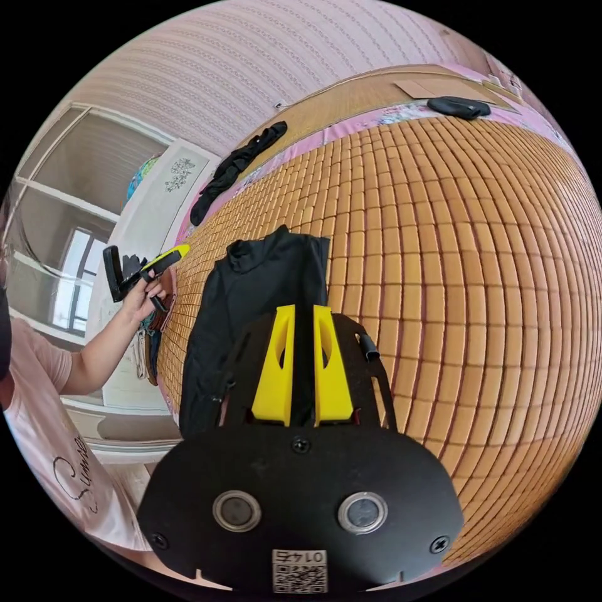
The difference in camera distance, the spot at (396, 224) minus the spot at (416, 313), is 3.2 cm.
The camera sees the spot at (351, 286) at a depth of 21.7 cm.
Comparing the short sleeve at (251, 295) and the spot at (347, 283), the more distant object is the short sleeve at (251, 295).
As the crow flies, the short sleeve at (251, 295) to the spot at (351, 286) is 20.7 cm.
The spot at (394, 294) and the spot at (175, 365) differ in depth, and the closer of them is the spot at (394, 294).
From the viewpoint of this photo, the spot at (182, 347) is 52.6 cm away.
